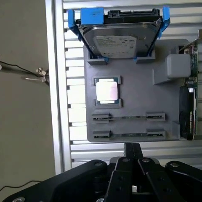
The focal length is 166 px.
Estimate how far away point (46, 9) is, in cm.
34.6
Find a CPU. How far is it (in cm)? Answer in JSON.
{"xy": [107, 90], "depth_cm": 33.0}
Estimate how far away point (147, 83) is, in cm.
34.3
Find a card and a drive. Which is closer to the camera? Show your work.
Card: pixel (188, 113), depth ≈ 27.2 cm
Drive: pixel (113, 42), depth ≈ 24.4 cm
Compare the depths: 24.4 < 27.2
Answer: drive
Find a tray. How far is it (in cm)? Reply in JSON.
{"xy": [132, 101], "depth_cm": 34.5}
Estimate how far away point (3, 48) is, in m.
1.267
